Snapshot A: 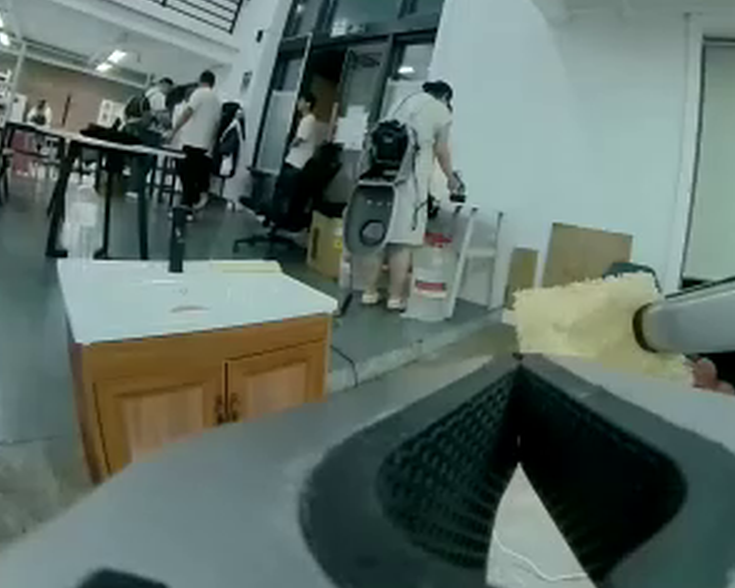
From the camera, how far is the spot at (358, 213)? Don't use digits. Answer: Seven feet.
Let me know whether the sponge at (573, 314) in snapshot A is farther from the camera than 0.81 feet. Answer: No.
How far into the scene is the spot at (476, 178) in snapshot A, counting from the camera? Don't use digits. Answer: Ten feet.
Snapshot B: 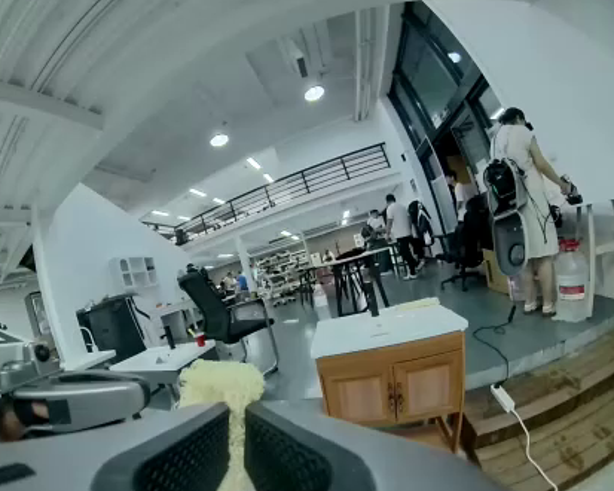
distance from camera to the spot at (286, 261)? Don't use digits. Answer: Twenty-one feet.
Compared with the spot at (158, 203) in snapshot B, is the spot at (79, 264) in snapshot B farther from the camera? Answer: No.
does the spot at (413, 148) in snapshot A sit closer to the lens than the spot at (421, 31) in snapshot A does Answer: Yes.
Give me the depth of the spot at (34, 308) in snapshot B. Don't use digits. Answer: Six feet.
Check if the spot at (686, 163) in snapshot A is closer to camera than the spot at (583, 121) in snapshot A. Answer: Yes.
